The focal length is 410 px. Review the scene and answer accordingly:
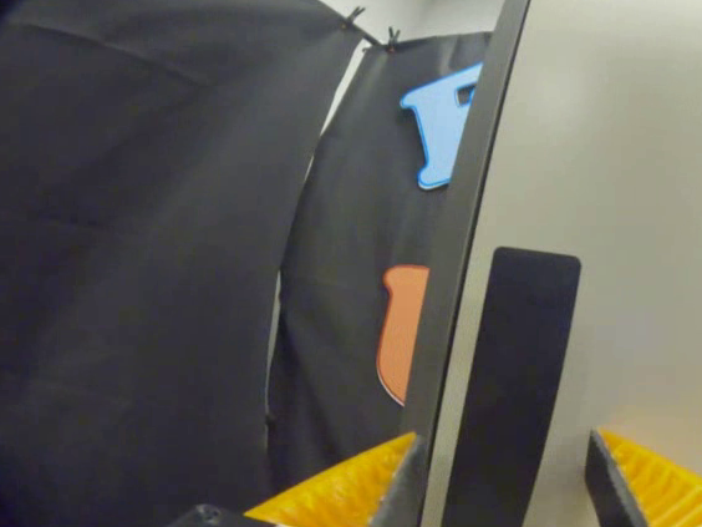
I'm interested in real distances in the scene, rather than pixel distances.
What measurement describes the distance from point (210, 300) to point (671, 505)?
0.645 meters

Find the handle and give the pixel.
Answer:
(509, 413)

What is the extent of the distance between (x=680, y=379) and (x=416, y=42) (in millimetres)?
1015

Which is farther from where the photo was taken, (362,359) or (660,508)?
(362,359)

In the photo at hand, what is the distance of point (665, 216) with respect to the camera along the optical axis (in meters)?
0.127

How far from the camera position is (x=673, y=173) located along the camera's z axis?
0.432 feet

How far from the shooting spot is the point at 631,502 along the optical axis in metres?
0.066

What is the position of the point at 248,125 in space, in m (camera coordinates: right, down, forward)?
(-0.205, -0.274, 0.671)

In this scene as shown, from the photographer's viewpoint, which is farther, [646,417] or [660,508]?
[646,417]

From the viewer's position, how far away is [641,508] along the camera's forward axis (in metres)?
0.062

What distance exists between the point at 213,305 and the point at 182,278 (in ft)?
0.245

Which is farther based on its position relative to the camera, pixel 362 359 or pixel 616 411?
pixel 362 359

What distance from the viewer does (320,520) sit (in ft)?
0.276

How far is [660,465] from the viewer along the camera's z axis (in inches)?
3.10

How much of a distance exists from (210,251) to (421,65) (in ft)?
2.061

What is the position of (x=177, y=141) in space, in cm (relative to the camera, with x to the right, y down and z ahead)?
(-30.8, -22.1, 59.1)

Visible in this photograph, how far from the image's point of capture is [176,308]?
0.580 metres

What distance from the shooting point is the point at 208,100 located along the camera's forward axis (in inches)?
24.27
